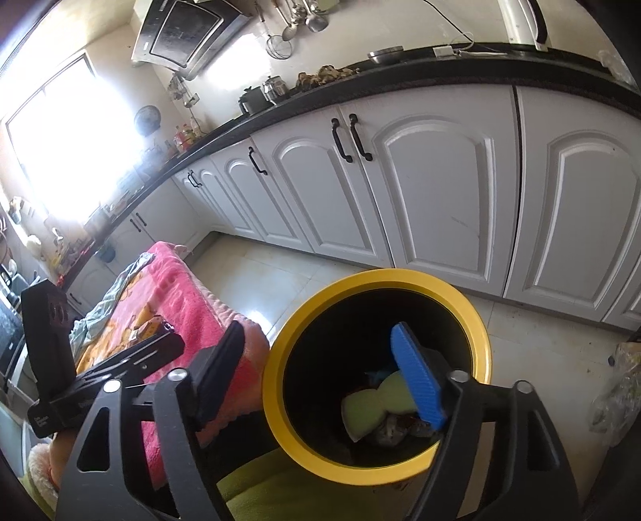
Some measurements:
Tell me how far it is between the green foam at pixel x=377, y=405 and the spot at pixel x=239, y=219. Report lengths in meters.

around 1.255 m

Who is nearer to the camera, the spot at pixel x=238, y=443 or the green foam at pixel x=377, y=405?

the spot at pixel x=238, y=443

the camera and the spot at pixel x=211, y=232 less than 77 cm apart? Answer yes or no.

no

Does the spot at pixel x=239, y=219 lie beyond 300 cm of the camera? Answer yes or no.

no

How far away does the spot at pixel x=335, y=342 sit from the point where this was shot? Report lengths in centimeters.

around 38.2 cm

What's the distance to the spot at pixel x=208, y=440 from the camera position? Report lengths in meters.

around 0.236 m

